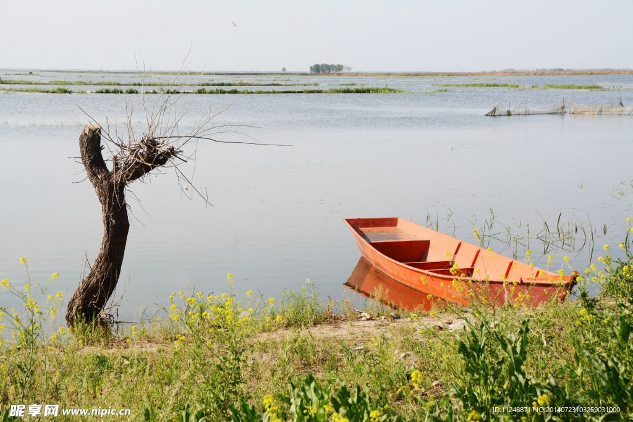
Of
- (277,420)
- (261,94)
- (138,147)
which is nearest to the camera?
(277,420)

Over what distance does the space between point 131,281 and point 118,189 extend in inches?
116

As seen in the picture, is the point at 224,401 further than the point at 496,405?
Yes

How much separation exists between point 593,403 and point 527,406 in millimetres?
621

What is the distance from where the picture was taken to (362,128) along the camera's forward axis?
31.4 m

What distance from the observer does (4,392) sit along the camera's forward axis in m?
4.55

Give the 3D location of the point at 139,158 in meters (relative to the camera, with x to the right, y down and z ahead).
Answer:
(-2.30, -0.68, 6.64)

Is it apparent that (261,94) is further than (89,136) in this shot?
Yes

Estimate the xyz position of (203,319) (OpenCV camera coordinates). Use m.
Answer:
(-1.26, 1.20, 5.69)

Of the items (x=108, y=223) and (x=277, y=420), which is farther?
(x=108, y=223)

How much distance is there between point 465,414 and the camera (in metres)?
3.10

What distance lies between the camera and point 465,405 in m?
2.94

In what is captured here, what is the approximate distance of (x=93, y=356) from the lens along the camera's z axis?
5113mm

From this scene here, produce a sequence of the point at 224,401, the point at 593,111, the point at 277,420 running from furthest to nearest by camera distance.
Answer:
the point at 593,111, the point at 224,401, the point at 277,420

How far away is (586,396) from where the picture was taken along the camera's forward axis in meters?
3.19

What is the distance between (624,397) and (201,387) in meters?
2.74

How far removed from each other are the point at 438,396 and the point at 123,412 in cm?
243

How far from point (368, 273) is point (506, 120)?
32190 millimetres

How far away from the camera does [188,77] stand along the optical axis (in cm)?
606

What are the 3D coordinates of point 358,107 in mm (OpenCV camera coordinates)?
(3783, -9416, 46375)

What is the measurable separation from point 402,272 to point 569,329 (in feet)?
16.8

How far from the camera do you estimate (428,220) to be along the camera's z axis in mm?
12766

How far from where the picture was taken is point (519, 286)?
7.57 meters
